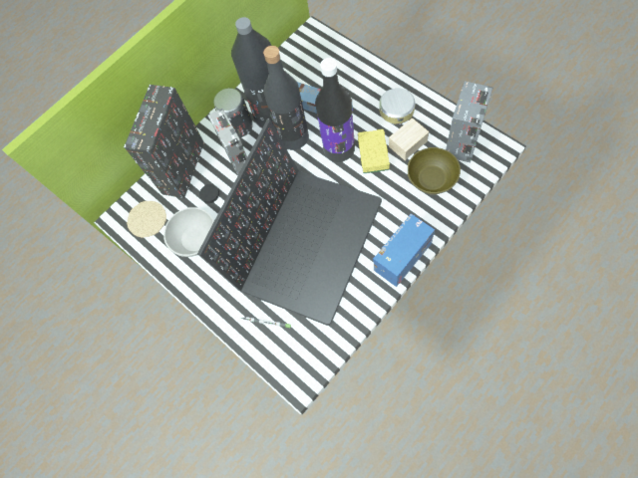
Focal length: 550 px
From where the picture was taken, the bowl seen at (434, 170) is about 1.3 meters away.
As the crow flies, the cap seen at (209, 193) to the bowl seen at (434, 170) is 0.5 meters.
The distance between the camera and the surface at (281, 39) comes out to 1.5 meters.
